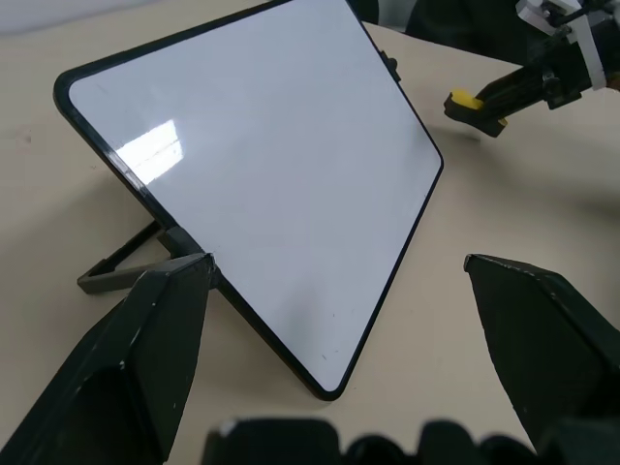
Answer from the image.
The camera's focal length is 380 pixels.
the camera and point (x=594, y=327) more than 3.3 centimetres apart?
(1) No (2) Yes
2
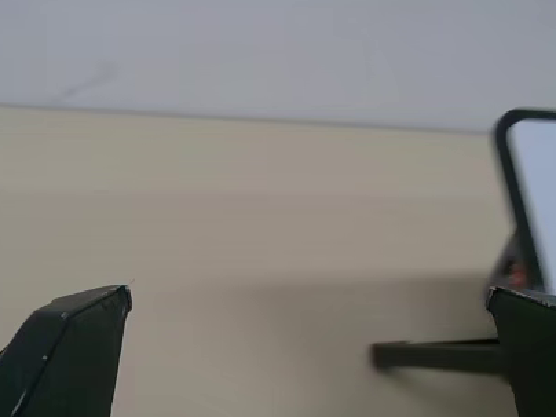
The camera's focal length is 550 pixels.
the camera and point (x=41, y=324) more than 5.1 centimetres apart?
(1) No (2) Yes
2
